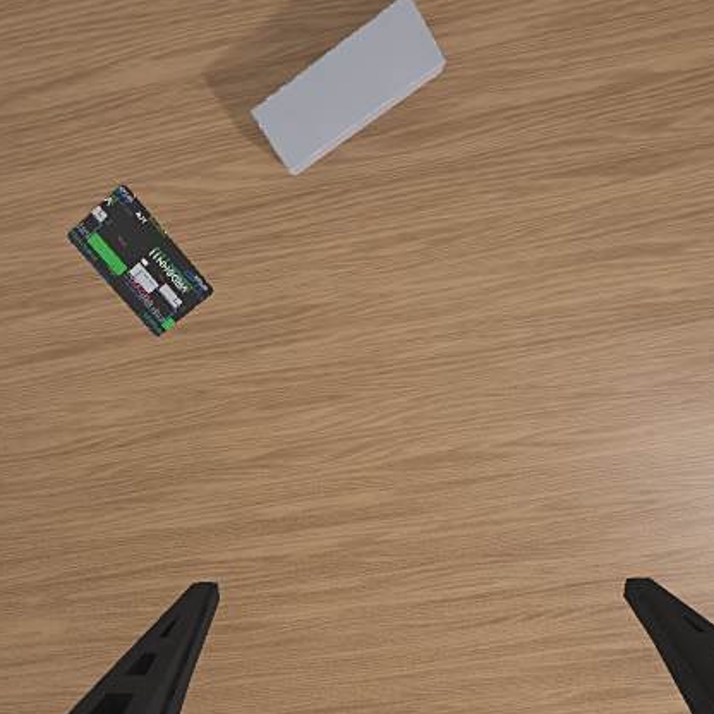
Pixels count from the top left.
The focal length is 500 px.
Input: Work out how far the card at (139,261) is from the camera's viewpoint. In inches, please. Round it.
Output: About 13 inches.
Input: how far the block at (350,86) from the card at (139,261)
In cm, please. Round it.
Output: It comes to 17 centimeters.
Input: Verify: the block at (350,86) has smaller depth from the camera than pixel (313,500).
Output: Yep
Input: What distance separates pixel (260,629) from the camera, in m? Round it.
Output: Estimated at 0.42 meters.
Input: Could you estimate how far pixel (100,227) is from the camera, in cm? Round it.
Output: 33 centimeters or so.
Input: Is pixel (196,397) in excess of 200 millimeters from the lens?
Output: Yep
